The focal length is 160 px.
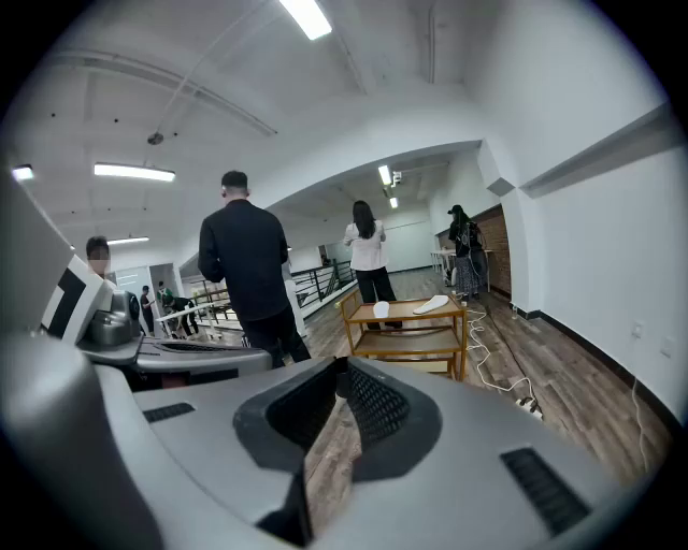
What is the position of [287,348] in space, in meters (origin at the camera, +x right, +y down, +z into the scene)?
(-0.409, 0.515, 1.124)

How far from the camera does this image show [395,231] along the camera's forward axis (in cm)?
629.1

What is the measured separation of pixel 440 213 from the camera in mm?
4580

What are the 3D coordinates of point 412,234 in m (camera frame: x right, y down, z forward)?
(2.786, -1.793, 6.066)

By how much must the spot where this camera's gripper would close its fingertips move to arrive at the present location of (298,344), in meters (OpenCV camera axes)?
(-0.326, 0.437, 1.050)

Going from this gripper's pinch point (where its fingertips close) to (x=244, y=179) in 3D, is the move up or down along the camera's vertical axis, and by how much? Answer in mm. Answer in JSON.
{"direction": "up", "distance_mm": 726}

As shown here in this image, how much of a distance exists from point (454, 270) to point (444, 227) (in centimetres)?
201.7

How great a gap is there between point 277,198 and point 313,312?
7.969ft

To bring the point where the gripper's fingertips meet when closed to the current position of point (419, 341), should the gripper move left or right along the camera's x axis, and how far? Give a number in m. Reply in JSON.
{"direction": "right", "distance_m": 0.490}

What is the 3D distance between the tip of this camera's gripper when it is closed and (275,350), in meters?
1.061

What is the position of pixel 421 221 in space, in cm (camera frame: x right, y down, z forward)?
(313.3, -228.1, 583.2)

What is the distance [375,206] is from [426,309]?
641.5cm

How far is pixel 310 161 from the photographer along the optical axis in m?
1.954

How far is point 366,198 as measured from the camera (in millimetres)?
5831

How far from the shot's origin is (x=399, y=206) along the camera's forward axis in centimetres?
603.8

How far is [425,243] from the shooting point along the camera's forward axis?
5.939 meters

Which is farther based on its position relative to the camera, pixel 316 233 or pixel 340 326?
pixel 316 233

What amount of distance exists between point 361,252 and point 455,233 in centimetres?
171.8

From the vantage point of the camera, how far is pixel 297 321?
7.924ft

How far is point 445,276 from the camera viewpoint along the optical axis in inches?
136.64

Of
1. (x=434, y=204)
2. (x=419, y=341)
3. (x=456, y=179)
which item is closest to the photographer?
(x=419, y=341)

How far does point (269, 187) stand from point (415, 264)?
579.5 cm

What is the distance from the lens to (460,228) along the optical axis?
2.163 meters

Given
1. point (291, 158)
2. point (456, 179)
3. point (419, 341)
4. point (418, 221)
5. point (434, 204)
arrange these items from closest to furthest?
point (419, 341), point (291, 158), point (456, 179), point (434, 204), point (418, 221)

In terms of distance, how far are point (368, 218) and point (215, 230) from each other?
1.429 meters

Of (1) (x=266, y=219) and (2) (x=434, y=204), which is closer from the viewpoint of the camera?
(1) (x=266, y=219)

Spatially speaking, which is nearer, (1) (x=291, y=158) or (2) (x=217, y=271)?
(2) (x=217, y=271)
